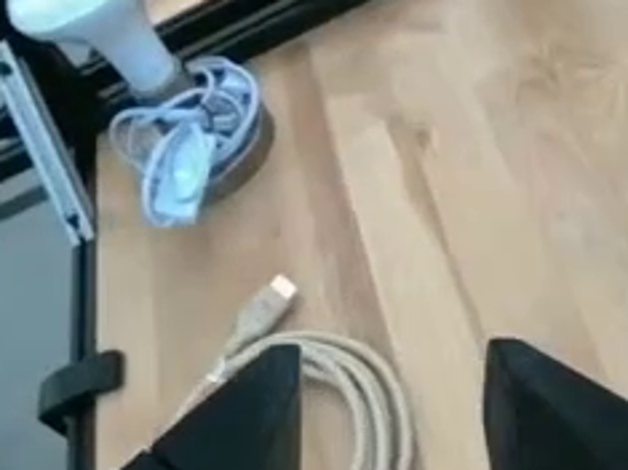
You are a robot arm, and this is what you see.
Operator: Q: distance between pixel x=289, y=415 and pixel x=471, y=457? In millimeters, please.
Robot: 337 mm
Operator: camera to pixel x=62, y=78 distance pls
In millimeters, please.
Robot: 642 mm
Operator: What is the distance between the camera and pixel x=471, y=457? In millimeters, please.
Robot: 403 mm
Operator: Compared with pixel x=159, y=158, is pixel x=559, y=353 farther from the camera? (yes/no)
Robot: No
